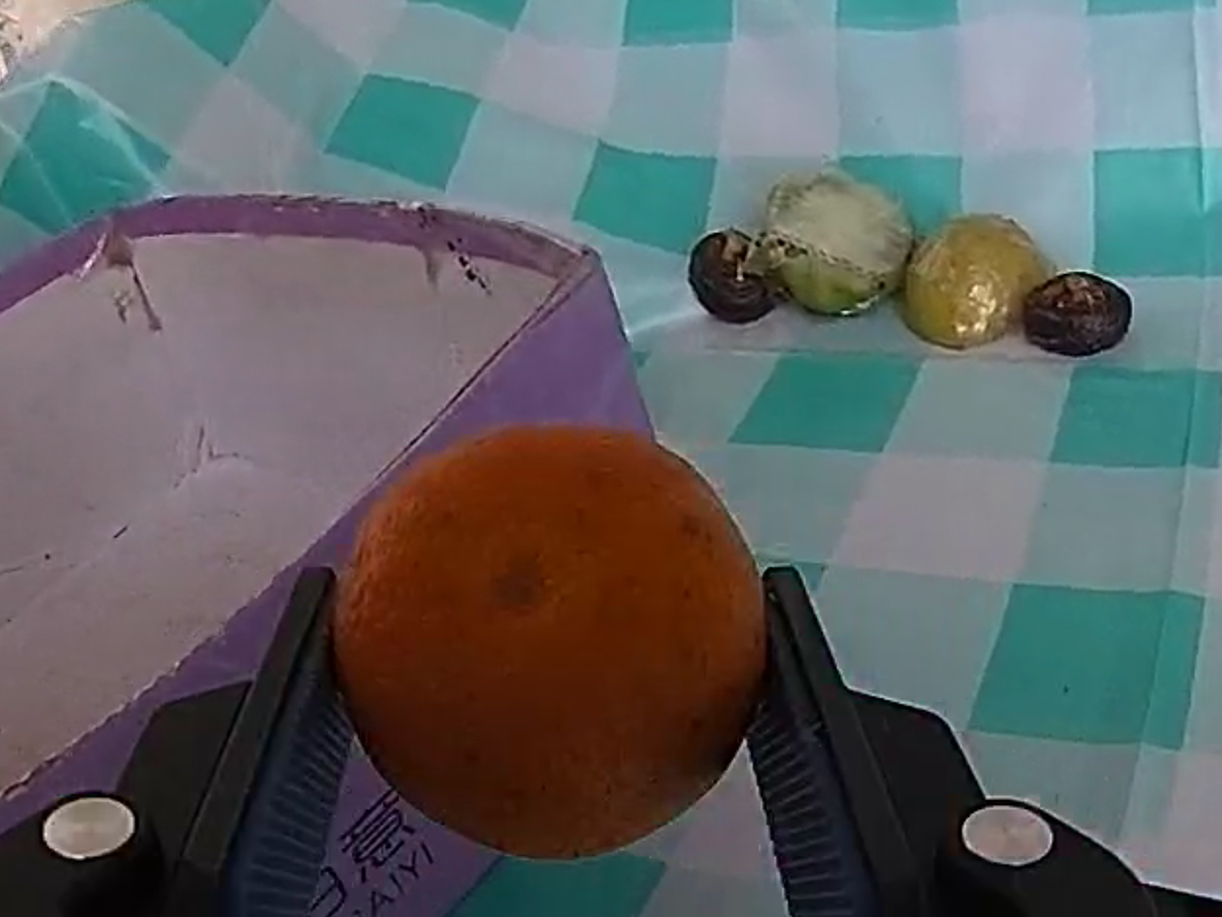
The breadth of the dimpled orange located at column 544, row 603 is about 38 mm.
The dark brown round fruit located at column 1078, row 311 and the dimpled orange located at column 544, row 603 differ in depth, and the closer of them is the dimpled orange.
